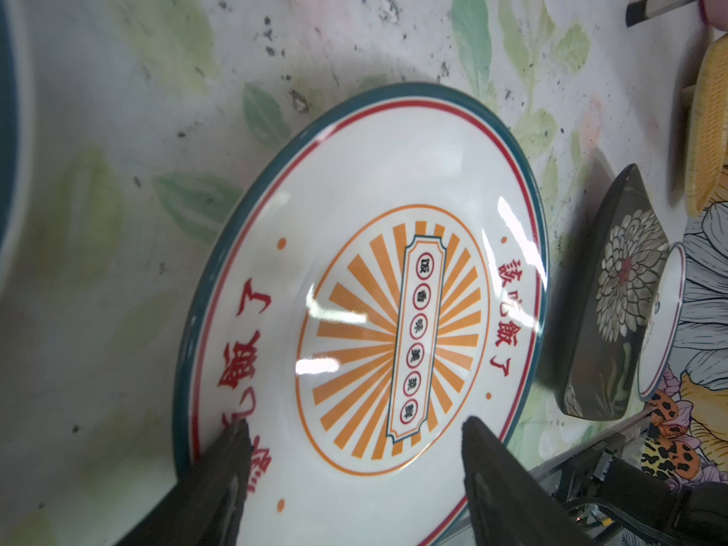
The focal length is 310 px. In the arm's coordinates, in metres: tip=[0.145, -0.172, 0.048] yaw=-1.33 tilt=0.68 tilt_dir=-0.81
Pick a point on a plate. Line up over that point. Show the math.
Plate: at (367, 317)
Where the gripper would land: (308, 392)
Gap right in the picture ≈ 0.028 m
Gap up in the picture ≈ 0.023 m
Picture right, in the arm's axes = (cos(yaw), sin(yaw)) = (cos(-1.33), sin(-1.33)) = (0.238, -0.971)
Picture up, in the arm's axes = (-sin(yaw), cos(yaw)) = (0.971, 0.238)
Move = gap right * picture right + gap up * picture up = 0.028 * (0.238, -0.971) + 0.023 * (0.971, 0.238) = (0.029, -0.022) m
Target = tip + move = (0.145, -0.172) + (0.029, -0.022) = (0.174, -0.194) m
Length of the move = sqrt(0.029^2 + (-0.022)^2) = 0.036 m
Lined up to begin with (within 0.02 m)? 0.036 >= 0.02, so no
